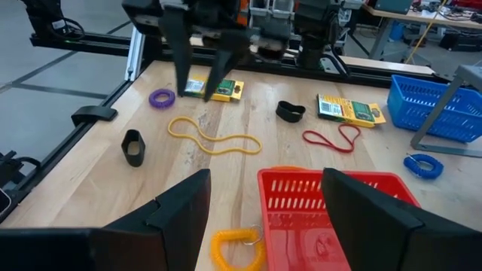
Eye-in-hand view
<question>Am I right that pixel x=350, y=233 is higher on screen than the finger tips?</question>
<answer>no</answer>
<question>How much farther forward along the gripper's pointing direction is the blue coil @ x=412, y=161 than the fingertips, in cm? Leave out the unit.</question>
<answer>22.3</answer>
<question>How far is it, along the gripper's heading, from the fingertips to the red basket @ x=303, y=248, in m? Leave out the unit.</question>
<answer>0.094</answer>
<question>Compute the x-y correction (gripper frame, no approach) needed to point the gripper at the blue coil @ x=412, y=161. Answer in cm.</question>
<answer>right: 23.8; down: 10.3</answer>
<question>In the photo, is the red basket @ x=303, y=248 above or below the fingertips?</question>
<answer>below</answer>
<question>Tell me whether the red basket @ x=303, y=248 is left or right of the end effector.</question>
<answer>right</answer>
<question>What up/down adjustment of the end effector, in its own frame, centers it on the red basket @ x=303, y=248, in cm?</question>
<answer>down: 13.6</answer>
